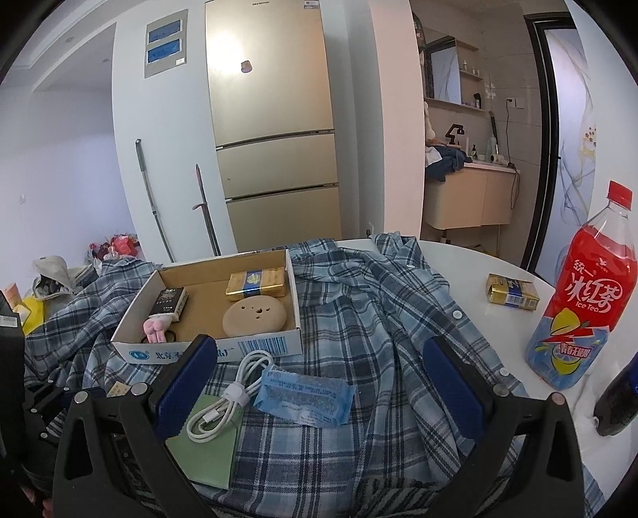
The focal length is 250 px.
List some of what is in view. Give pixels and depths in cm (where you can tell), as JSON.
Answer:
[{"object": "green card", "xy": [207, 454], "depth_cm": 14.3}, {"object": "white table", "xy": [471, 255], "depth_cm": 41.6}, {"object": "red ice tea bottle", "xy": [574, 295]}, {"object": "dark bottle", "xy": [618, 403]}, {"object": "fridge", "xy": [275, 120], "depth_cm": 90.2}, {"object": "blue tissue pack", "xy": [305, 399], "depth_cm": 17.6}]

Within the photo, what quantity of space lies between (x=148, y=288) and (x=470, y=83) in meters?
2.271

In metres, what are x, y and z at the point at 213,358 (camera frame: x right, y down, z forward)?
(-0.047, 0.042, 0.099)

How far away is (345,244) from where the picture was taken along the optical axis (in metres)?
0.503

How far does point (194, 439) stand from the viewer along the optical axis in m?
0.150

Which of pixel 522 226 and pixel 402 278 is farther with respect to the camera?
pixel 522 226

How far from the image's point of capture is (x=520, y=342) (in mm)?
219

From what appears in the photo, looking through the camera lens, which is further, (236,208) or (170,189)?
(170,189)

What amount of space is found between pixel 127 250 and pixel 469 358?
3.270 meters

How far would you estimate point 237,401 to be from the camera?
18.6cm

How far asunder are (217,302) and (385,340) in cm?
24.7

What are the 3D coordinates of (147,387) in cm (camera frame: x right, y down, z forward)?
(-5.9, 4.2, 6.2)

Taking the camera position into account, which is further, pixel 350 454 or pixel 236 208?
pixel 236 208

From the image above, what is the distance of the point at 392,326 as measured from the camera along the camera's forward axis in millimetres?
263

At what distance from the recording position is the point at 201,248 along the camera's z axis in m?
1.679

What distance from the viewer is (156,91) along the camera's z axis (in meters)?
1.060

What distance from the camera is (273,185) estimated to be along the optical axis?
3.437 ft

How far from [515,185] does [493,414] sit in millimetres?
1863
